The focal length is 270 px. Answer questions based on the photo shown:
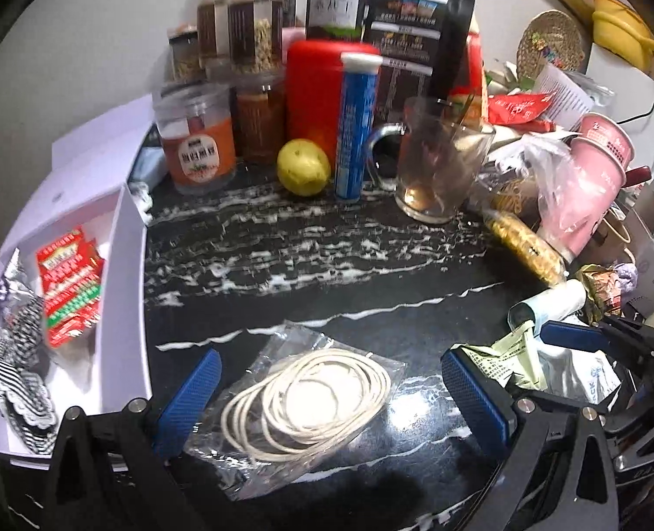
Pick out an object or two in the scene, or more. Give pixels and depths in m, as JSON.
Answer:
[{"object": "black marble-patterned countertop", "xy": [330, 259], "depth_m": 0.217}, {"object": "open white cardboard box", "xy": [126, 237], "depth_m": 0.173}, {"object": "red canister", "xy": [313, 98], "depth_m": 0.226}, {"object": "yellow lemon", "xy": [304, 166], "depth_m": 0.233}, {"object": "white cap", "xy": [361, 63], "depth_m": 0.159}]

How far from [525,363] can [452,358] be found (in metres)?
0.104

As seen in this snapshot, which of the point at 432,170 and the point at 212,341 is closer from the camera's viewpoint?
the point at 212,341

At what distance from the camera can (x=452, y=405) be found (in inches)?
5.64

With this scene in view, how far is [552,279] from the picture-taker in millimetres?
179

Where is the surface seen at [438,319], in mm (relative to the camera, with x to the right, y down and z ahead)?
(84, 40, 185)

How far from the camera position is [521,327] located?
15.1 cm

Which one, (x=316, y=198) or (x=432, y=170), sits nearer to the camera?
(x=432, y=170)

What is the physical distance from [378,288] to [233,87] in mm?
264

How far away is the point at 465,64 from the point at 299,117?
19.7 cm

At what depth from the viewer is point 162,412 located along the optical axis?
62 mm

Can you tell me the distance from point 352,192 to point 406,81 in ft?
0.528

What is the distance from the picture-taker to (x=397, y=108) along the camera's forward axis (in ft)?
0.907

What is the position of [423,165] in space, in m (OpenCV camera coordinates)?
(0.084, -0.088, 0.212)

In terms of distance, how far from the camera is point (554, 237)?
8.12 inches

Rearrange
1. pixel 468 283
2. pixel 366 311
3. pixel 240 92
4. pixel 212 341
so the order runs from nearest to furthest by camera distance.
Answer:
pixel 212 341 < pixel 366 311 < pixel 468 283 < pixel 240 92

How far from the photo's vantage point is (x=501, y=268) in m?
0.222

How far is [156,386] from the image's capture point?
0.452 ft
